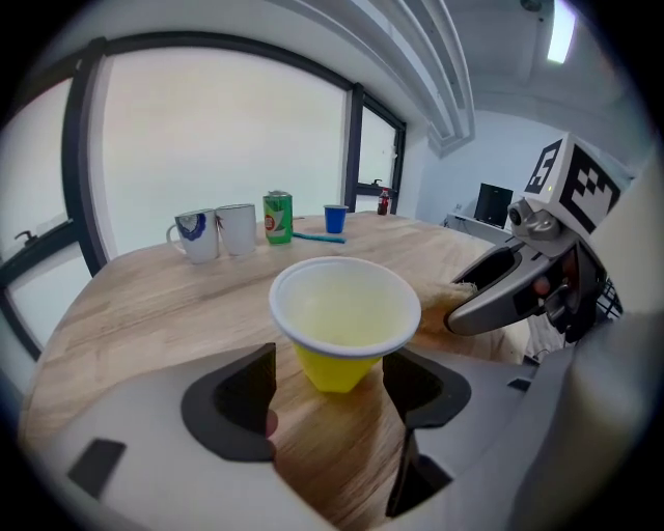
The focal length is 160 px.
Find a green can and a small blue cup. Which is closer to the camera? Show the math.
Green can: pixel (277, 203), depth ~ 29.8 cm
Small blue cup: pixel (335, 213), depth ~ 41.7 cm
Depths: 29.8 < 41.7
Answer: green can
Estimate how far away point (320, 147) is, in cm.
94.5
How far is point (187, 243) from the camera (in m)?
0.216
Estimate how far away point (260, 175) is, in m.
0.773
